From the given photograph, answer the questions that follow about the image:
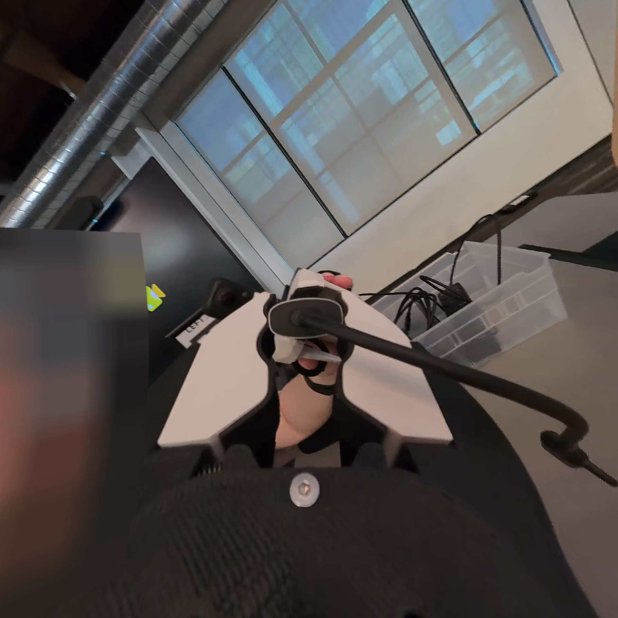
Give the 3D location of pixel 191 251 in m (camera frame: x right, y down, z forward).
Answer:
(-0.680, -0.335, 1.503)

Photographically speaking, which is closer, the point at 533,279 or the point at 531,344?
the point at 533,279

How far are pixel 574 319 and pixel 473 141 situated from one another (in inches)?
114.03

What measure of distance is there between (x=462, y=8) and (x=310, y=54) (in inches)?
52.16

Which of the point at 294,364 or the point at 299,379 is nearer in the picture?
the point at 294,364

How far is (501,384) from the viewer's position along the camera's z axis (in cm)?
6.8

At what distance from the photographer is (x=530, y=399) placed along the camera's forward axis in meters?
0.07

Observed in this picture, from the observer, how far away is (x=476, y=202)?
259.2cm

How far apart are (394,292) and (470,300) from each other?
13.0 cm

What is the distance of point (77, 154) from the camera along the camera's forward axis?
2.12m

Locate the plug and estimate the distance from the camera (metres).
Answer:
[568, 450], 0.084 metres

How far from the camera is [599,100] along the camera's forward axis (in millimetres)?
2255

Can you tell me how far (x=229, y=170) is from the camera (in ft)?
9.12

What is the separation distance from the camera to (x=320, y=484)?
51 mm

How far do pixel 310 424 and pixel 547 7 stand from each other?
366.1 cm

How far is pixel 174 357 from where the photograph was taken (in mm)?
1747

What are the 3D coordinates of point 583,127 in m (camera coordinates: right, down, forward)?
(2.463, -1.626, 2.324)

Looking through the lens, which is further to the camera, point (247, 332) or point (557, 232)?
point (557, 232)

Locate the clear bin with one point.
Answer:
[521,321]
